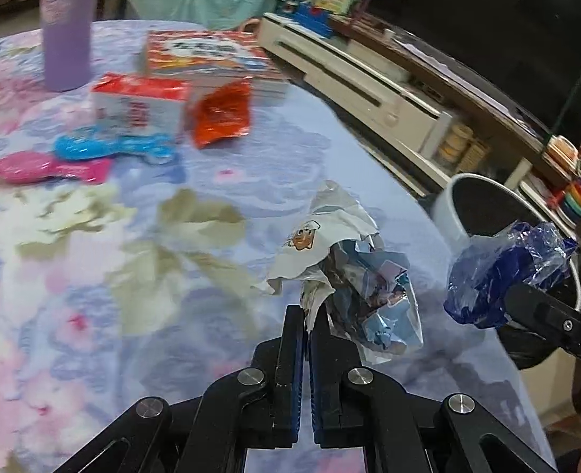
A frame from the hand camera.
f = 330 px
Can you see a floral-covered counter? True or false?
True.

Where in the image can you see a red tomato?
I can't see the red tomato here.

